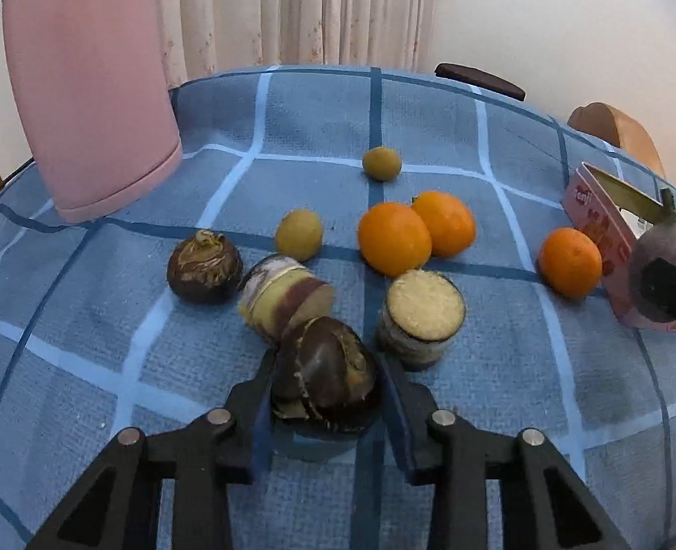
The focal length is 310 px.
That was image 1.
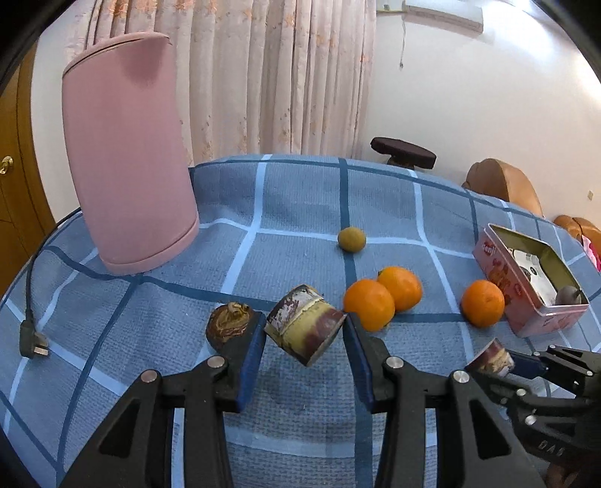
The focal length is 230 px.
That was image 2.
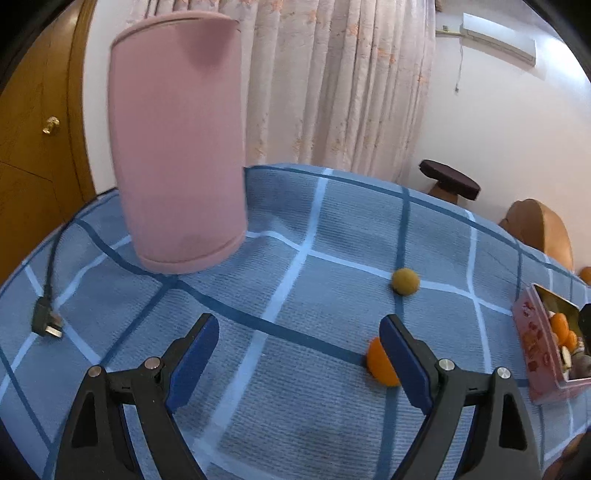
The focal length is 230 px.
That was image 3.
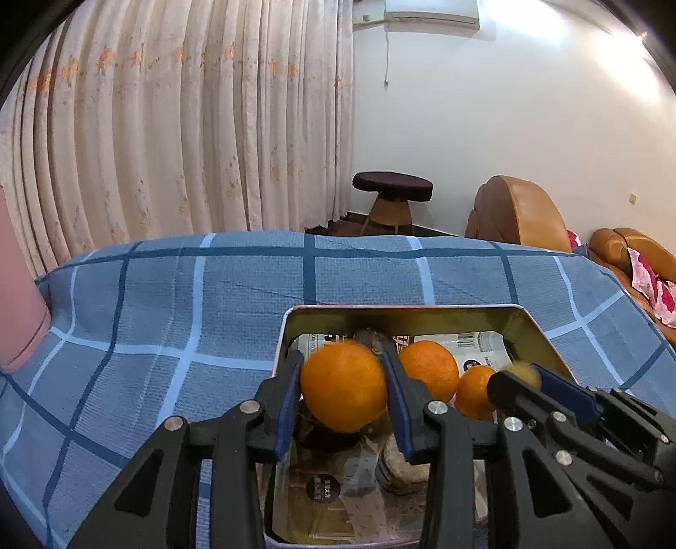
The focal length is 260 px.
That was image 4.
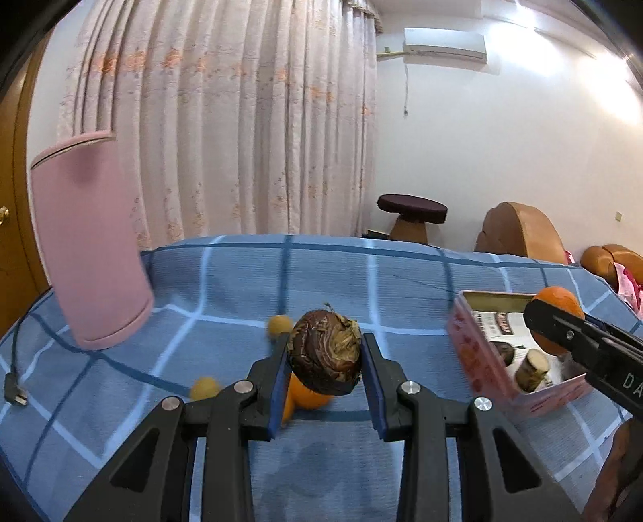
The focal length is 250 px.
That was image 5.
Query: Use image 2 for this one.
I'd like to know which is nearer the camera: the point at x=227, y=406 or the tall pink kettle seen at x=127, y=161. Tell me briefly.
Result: the point at x=227, y=406
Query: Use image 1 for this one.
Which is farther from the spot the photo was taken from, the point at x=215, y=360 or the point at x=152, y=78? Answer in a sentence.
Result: It would be the point at x=152, y=78.
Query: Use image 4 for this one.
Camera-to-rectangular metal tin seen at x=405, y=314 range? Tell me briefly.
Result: 188 mm, roughly.
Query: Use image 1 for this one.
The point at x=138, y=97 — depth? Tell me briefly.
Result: 161 mm or so.
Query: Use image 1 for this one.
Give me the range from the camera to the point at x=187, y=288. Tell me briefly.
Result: Roughly 130 mm.
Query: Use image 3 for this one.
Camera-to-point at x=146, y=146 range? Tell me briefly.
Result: Maybe 123 mm.
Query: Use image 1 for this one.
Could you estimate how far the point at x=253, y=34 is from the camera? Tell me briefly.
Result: 796 mm.
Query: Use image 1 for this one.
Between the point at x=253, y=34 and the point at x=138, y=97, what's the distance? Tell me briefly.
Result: Close to 959 mm.
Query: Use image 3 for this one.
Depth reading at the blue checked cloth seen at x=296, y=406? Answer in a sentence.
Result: I'd say 119 mm.
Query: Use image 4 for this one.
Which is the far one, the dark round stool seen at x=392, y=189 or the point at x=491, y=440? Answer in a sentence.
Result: It would be the dark round stool seen at x=392, y=189.
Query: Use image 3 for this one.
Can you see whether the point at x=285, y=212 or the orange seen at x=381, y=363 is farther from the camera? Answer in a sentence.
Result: The point at x=285, y=212 is further away.
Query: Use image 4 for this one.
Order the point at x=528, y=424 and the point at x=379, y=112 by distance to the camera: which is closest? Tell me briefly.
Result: the point at x=528, y=424
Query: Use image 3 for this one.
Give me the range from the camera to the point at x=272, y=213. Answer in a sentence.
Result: The point at x=272, y=213 sits about 274 mm away.
